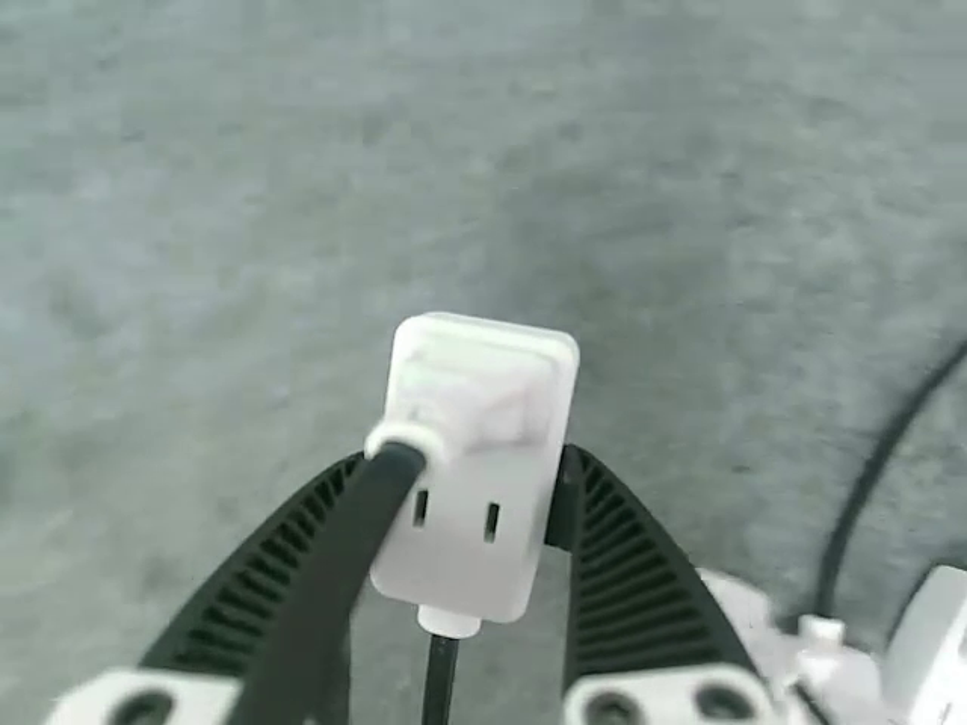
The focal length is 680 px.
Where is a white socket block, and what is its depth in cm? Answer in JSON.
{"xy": [481, 396], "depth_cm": 11.8}
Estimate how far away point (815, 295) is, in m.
0.216
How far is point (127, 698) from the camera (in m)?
0.072
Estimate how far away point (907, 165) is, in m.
0.221
